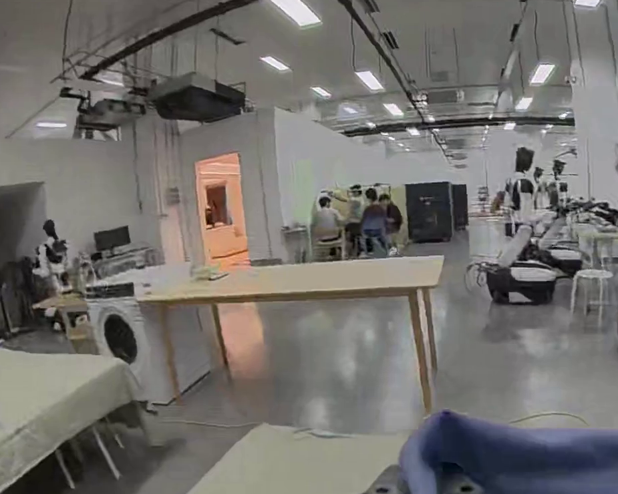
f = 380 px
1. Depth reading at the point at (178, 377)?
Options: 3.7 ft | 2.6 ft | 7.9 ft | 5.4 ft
7.9 ft
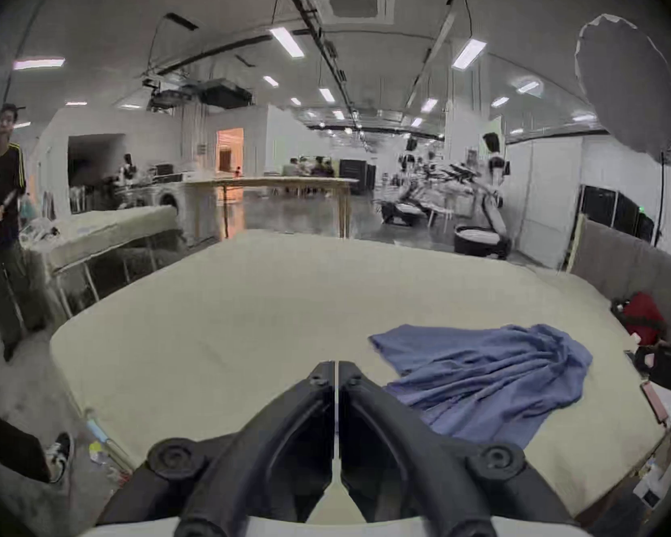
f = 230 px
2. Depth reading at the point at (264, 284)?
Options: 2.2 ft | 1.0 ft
2.2 ft
